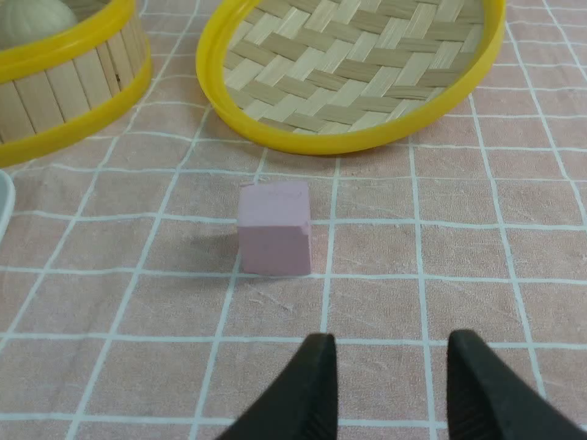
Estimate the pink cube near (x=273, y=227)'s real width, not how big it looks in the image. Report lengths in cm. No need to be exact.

3 cm

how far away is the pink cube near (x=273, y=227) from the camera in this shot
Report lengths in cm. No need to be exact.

26 cm

